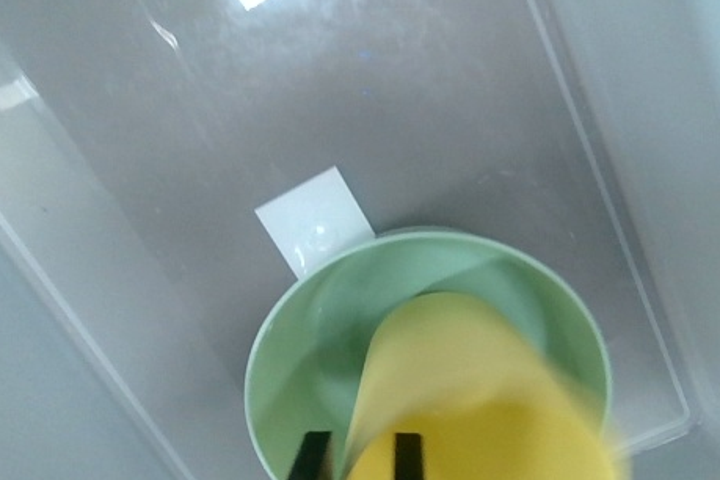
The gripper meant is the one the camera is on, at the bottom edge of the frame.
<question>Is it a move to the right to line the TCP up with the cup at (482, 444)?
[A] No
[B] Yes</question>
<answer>[B]</answer>
